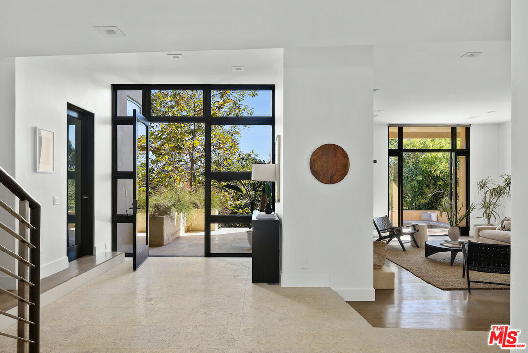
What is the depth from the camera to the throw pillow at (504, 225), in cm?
691.4
